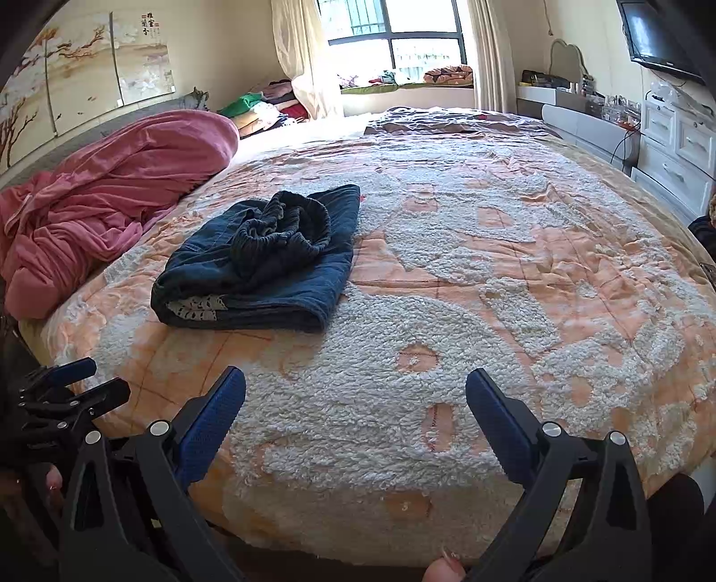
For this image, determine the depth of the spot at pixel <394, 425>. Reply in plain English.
I'd estimate 5.4 inches.
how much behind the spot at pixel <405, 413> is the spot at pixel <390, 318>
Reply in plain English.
I'd say 2.3 inches.
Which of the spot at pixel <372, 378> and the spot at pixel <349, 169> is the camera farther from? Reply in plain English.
It would be the spot at pixel <349, 169>.
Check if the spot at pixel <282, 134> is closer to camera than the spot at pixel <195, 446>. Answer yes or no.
no
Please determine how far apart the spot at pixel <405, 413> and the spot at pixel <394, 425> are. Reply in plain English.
Close to 0.4 inches.
